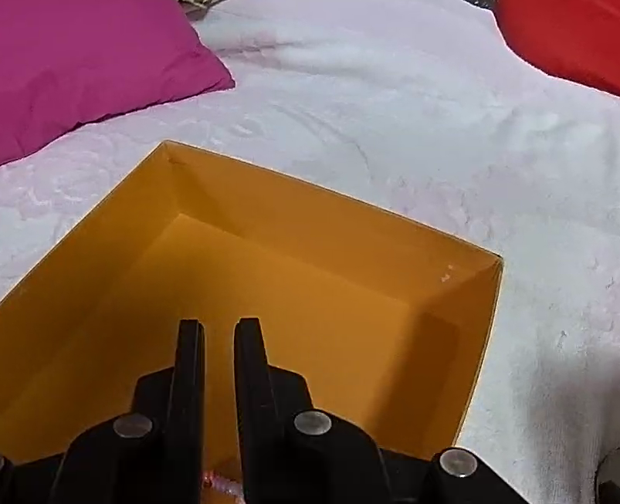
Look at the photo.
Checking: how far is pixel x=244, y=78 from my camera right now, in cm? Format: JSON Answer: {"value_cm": 49.7}
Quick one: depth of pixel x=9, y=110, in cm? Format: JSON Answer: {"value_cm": 31.8}
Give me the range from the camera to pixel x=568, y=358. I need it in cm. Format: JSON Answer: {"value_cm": 26.5}
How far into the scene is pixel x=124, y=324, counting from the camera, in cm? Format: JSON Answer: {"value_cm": 24.8}
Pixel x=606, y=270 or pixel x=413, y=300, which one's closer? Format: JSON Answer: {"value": "pixel x=413, y=300"}
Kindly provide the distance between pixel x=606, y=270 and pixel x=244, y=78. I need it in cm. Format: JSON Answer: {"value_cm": 41.0}
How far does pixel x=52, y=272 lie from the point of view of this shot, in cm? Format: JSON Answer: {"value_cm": 20.7}
